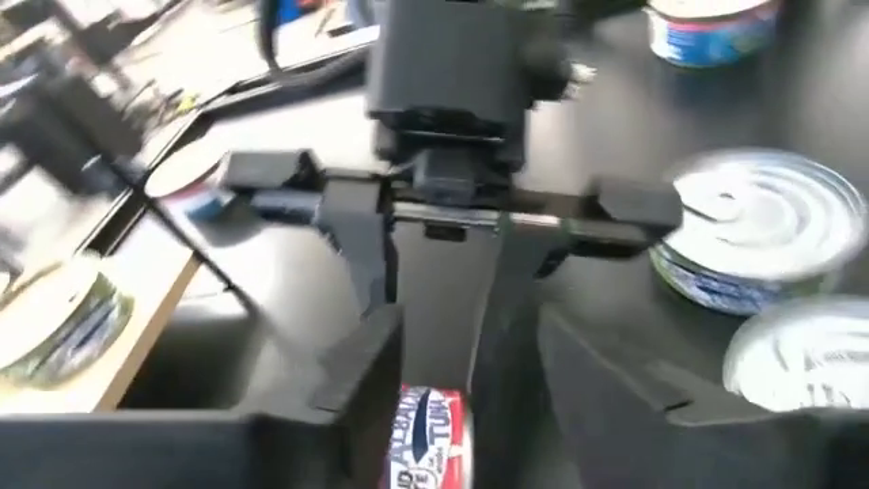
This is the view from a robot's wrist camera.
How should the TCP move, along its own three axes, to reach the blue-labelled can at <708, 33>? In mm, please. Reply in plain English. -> Measured from the fingertips in gripper coordinates, the blue-labelled can at <708, 33> lies 189 mm to the right, 95 mm up and 261 mm forward.
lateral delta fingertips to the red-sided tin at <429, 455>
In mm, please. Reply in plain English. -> The left/right gap between the gripper fingers and the red-sided tin measures 13 mm to the left.
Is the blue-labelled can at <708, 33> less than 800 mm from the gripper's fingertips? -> Yes.
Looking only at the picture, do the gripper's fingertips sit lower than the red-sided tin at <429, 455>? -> No.
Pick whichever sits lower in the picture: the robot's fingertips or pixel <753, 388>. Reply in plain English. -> In the picture, pixel <753, 388> appears lower than the robot's fingertips.
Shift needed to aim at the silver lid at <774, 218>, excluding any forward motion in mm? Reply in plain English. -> For the TCP to aim directly at the silver lid at <774, 218>, the required in-plane correction is 145 mm to the right and 0 mm up.
